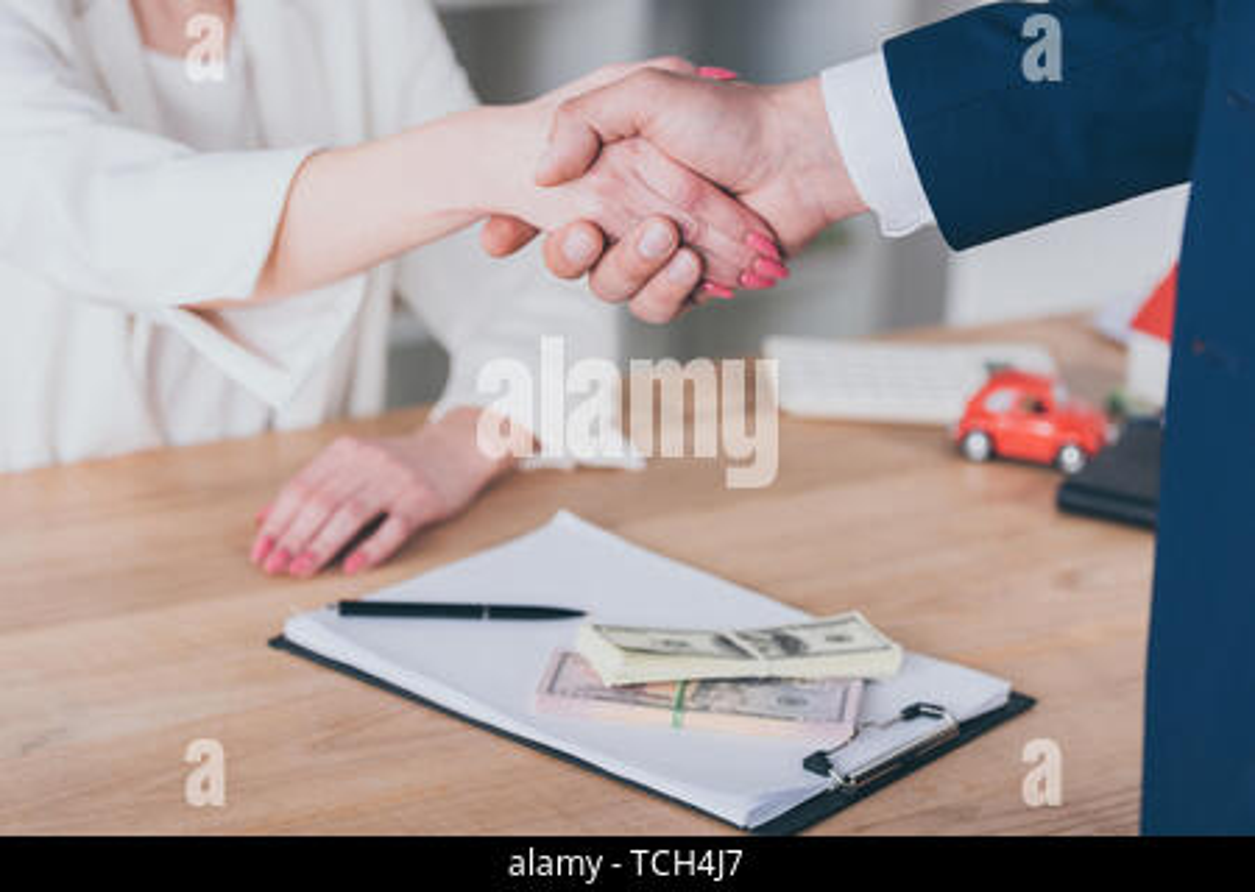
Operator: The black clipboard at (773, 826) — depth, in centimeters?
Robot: 104.8 centimeters
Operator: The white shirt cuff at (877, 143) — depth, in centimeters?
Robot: 134.0 centimeters
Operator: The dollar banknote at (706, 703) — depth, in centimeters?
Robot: 111.7 centimeters
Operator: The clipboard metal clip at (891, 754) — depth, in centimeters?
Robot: 109.3 centimeters
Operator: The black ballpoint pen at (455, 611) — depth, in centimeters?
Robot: 122.2 centimeters
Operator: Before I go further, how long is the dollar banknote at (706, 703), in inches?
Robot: 6.0 inches
